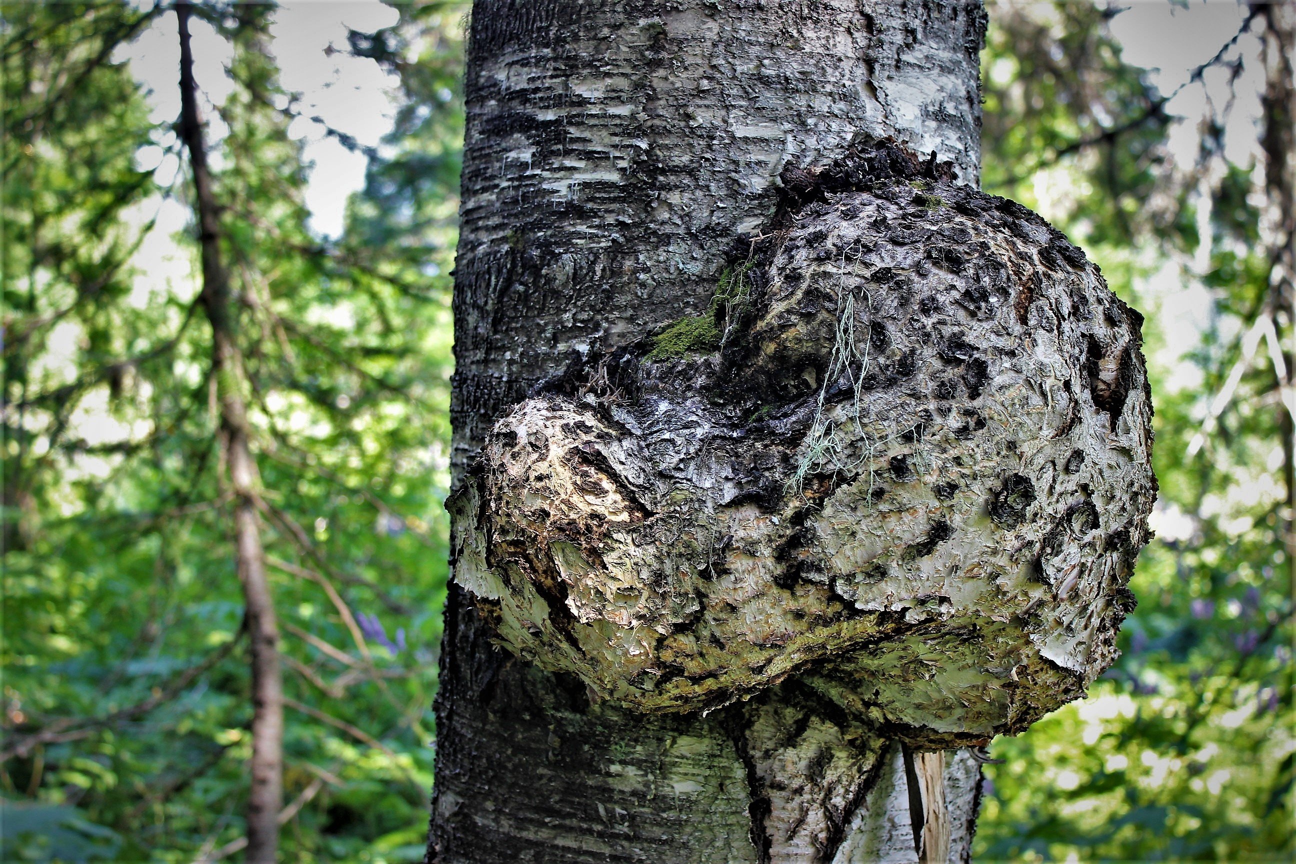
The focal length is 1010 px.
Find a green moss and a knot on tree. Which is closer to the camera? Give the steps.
Green moss: at (687, 337), depth ≈ 61.0 cm
Knot on tree: at (839, 473), depth ≈ 53.3 cm
Compare the depths: 53.3 < 61.0
Closer: knot on tree
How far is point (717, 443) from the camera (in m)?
0.55
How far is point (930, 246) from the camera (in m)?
0.56
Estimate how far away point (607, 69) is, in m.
0.66
